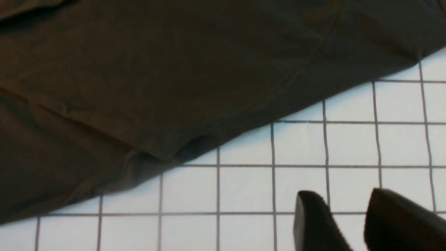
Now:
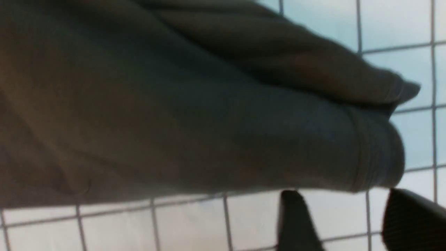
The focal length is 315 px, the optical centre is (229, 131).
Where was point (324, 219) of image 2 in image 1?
[383, 111]
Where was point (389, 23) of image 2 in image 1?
out of view
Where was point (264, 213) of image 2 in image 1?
[341, 101]
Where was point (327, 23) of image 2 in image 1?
out of view
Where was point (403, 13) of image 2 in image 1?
out of view
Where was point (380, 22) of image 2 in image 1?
out of view
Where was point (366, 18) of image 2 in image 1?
out of view
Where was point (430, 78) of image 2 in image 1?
out of view
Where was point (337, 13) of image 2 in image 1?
out of view
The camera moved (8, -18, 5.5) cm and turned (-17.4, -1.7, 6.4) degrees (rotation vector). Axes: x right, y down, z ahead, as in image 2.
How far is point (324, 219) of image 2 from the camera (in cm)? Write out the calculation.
In image 1: (383, 111)
Lens distortion: small
Corrected for the turn = (383, 111) rotated by (17.4, 1.7, -6.4) degrees = (398, -11)
Parallax in y = -11 - 219 = -230 px
Pixels from centre = -11 - 131 = -142 px
Depth = (focal length * move down - pixels from centre * move ahead) / parallax = (315 * (-18) - (-142) * 5.5) / (-230) = (-5670 - (-781)) / (-230) = -4889 / (-230) = 21.3 cm
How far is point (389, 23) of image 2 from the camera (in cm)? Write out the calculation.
In image 1: out of view, so can't triangulate
Depth ~ 19.8 cm
